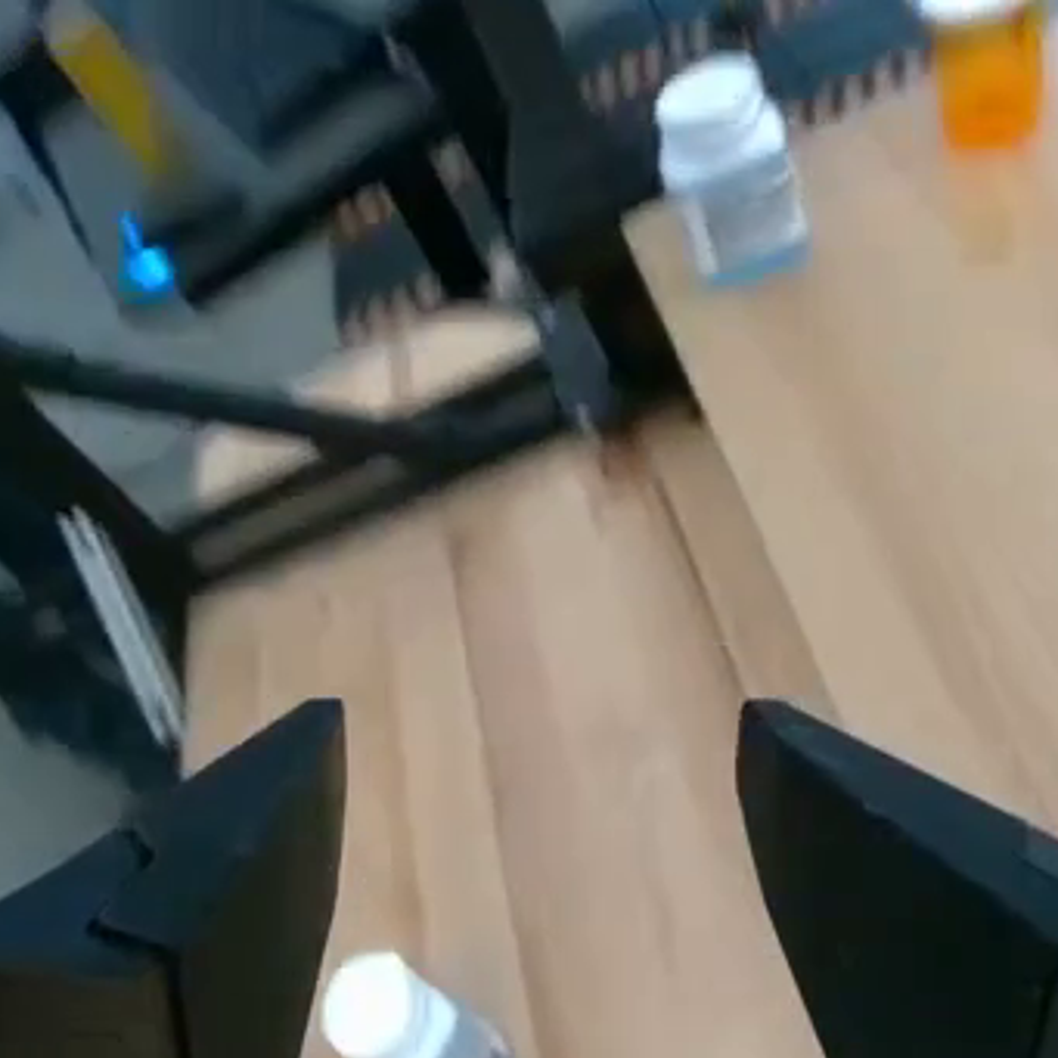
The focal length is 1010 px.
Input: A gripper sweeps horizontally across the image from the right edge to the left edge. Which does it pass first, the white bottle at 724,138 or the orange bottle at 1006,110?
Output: The orange bottle
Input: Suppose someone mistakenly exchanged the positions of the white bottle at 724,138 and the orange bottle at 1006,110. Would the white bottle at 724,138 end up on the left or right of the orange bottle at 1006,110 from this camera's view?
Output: Right
